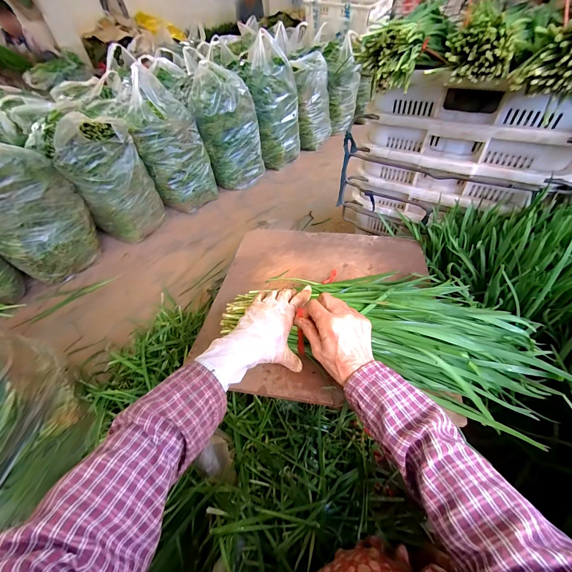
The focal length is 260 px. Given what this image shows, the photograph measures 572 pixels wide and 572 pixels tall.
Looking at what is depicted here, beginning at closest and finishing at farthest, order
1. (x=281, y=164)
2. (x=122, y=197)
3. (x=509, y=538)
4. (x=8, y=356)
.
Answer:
1. (x=509, y=538)
2. (x=8, y=356)
3. (x=122, y=197)
4. (x=281, y=164)

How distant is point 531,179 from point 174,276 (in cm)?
114.7

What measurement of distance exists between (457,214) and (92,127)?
1244mm

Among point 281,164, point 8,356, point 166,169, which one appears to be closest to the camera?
point 8,356

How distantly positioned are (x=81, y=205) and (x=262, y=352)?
45.85 inches

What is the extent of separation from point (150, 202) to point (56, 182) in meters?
0.330

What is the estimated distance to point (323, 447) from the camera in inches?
21.64

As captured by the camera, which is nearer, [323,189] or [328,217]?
[328,217]

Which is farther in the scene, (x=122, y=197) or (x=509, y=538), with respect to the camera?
(x=122, y=197)

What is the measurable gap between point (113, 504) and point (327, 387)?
28.0 cm

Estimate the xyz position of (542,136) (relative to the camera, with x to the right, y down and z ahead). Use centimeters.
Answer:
(47.7, -27.7, 48.9)

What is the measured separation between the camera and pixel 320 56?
1.618 m

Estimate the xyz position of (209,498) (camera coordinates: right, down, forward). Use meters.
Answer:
(-0.150, 0.416, 0.516)

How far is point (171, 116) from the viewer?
3.832 feet

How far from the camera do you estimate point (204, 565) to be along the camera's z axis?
0.471 m

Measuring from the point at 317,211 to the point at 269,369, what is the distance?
107.2 cm

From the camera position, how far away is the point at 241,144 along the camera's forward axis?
1.412 meters

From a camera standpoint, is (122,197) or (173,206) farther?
(173,206)

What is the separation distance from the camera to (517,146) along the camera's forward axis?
1.756 feet

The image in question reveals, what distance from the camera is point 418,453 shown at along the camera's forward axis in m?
0.251

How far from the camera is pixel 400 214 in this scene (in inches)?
29.22

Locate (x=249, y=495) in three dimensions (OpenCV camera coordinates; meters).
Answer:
(-0.066, 0.382, 0.480)

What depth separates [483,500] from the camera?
217mm
